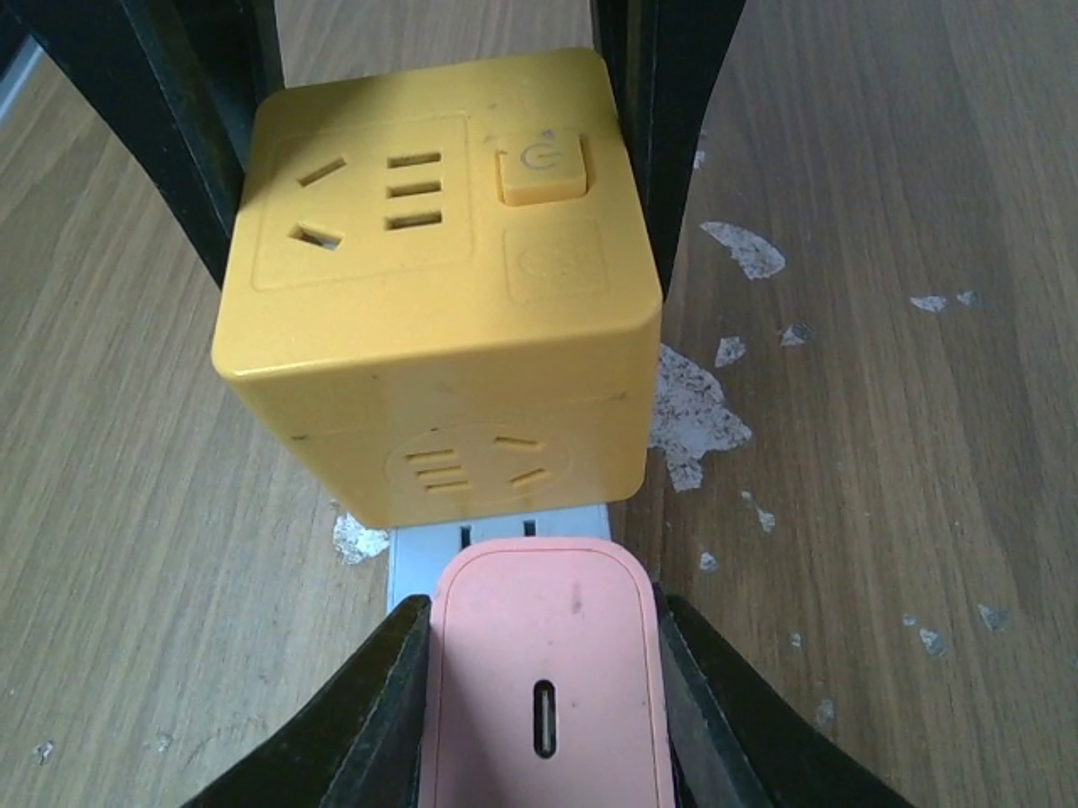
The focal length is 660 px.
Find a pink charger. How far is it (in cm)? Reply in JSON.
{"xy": [539, 665], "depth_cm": 7.6}
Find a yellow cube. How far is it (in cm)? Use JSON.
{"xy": [440, 255], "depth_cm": 8.8}
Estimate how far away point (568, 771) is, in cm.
7.1
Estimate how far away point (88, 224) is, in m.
0.221
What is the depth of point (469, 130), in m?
0.099
